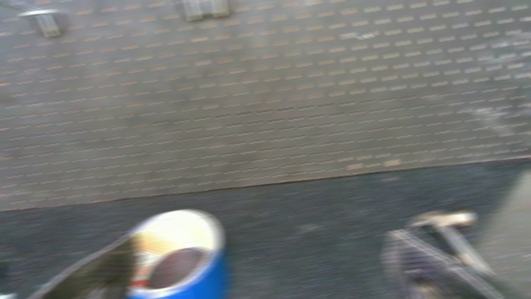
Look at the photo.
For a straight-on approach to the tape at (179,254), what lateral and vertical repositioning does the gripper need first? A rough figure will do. Go 9 cm left and 16 cm down.
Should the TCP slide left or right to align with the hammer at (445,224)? Right for the hammer at (445,224).
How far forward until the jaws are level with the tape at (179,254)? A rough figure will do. Approx. 13 cm.
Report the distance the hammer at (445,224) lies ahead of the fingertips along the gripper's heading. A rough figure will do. Around 14 cm to go.
